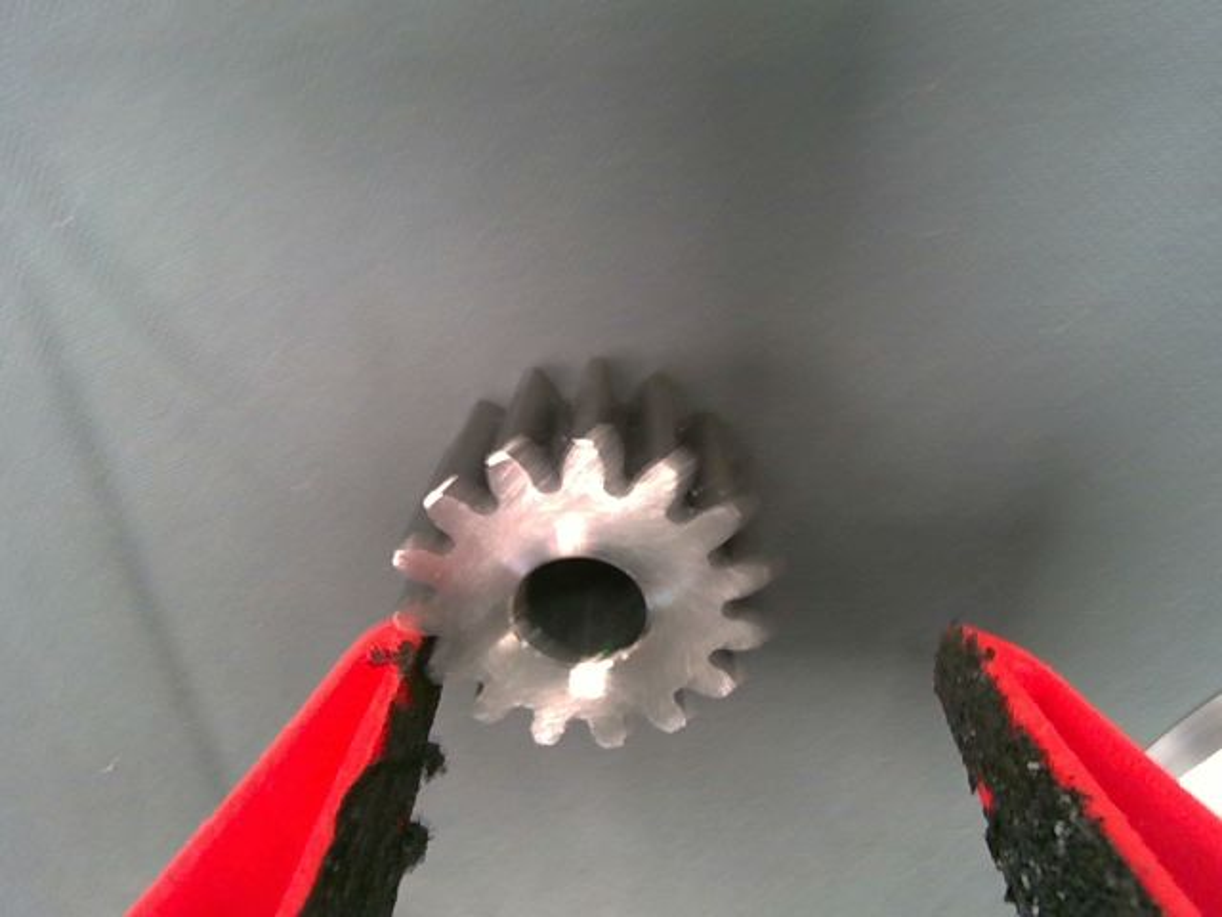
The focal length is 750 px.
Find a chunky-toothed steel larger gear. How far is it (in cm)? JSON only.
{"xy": [531, 511], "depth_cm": 8.5}
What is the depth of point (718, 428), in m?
0.104
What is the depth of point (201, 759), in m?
0.138
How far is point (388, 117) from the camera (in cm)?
8.7
